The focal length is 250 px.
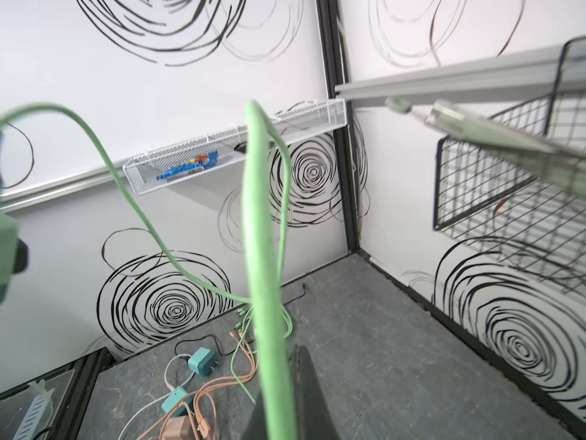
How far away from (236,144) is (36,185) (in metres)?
0.375

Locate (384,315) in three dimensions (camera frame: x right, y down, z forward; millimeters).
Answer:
(196, 192, 535)

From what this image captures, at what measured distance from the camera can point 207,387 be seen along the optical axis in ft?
1.567

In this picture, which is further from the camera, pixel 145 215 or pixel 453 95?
pixel 145 215

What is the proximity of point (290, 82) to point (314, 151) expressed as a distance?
0.547ft

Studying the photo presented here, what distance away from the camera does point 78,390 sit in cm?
52.6

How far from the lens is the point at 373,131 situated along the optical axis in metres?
0.591

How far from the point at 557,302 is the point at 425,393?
22.3cm

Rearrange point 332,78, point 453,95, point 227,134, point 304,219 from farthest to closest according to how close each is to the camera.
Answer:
point 304,219 → point 332,78 → point 227,134 → point 453,95

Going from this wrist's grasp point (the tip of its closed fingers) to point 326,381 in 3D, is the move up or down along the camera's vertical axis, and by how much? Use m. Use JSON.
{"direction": "down", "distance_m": 0.222}

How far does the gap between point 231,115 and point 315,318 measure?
46.9 cm

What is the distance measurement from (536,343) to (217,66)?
72.4cm

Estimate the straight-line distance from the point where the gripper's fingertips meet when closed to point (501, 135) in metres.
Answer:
0.195

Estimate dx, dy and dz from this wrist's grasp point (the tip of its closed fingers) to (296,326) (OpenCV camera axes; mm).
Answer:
(11, 174, 461)

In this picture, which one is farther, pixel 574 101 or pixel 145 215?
pixel 145 215

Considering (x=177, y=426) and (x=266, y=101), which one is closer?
(x=177, y=426)

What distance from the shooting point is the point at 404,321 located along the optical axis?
20.26 inches

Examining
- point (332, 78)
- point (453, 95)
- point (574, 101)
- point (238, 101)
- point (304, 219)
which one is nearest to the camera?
point (574, 101)

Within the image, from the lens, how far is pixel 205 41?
0.483 meters

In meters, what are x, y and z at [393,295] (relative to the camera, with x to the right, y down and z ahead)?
(0.232, 0.164, 0.575)

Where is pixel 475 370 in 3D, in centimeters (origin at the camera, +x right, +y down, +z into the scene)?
(30.0, 23.1, 41.3)

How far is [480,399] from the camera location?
37.9cm

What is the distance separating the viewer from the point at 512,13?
0.285 meters

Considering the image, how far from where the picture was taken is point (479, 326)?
0.471 metres

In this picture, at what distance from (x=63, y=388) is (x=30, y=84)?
0.585 metres

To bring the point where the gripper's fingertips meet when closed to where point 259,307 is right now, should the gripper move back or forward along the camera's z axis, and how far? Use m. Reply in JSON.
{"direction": "back", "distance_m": 0.021}

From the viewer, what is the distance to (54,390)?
537 millimetres
